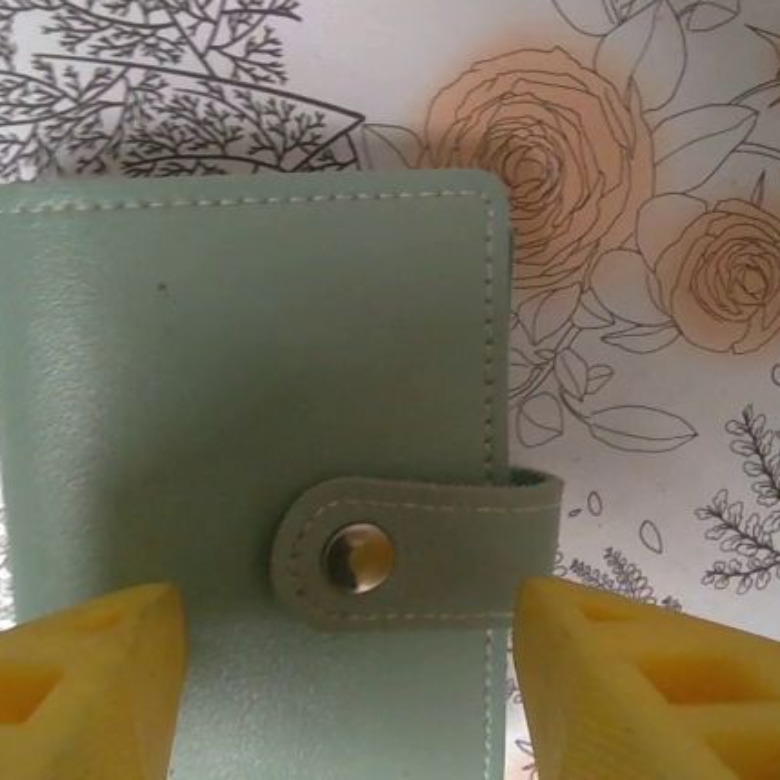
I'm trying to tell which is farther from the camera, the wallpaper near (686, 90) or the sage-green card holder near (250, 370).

the wallpaper

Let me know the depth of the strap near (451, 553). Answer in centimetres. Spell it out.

ten centimetres

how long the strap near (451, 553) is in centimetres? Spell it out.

four centimetres

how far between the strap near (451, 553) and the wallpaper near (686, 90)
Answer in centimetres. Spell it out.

eight centimetres

